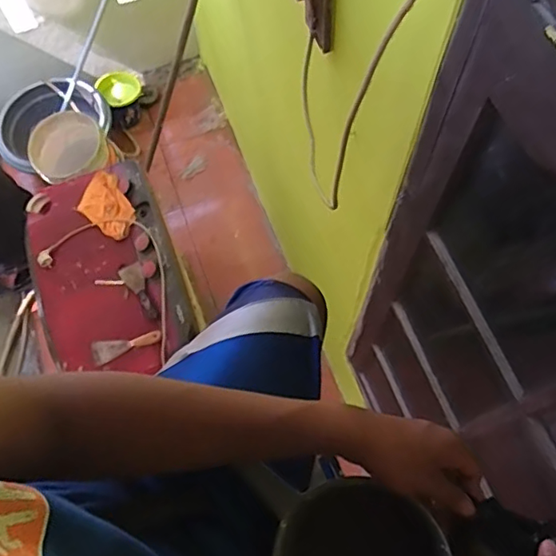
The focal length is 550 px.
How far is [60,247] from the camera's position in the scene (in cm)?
167.6

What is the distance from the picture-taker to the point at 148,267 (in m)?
1.606

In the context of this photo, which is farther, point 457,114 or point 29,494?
point 457,114

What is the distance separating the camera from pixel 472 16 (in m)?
0.611

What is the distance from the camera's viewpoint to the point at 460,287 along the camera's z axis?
0.883m

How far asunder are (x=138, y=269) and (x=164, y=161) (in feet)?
4.388

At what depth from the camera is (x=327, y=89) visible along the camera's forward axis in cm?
112.9

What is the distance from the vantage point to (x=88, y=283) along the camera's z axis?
1.659 meters

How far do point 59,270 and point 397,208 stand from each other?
1.100 metres

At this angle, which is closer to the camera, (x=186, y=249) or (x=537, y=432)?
(x=537, y=432)

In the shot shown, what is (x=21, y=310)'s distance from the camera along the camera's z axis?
2.400 metres

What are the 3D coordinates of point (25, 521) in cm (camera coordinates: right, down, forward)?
(-12.9, 12.4, 27.9)

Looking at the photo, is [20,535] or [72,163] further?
[72,163]

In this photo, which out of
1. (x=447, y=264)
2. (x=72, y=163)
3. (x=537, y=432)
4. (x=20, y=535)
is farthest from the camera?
(x=72, y=163)

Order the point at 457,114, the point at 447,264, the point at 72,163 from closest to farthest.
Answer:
the point at 457,114, the point at 447,264, the point at 72,163

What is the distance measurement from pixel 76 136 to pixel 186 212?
0.686 m

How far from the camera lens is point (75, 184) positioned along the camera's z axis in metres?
1.770

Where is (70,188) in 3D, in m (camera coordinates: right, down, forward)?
(-0.672, -0.291, 1.772)

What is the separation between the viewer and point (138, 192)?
1.726 metres

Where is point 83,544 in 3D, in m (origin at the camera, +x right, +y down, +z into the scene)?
(-0.107, 0.147, 0.302)

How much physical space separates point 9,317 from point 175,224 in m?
0.887

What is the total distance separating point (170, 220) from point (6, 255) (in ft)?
2.752

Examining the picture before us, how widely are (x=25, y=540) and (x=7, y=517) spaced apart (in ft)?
0.047
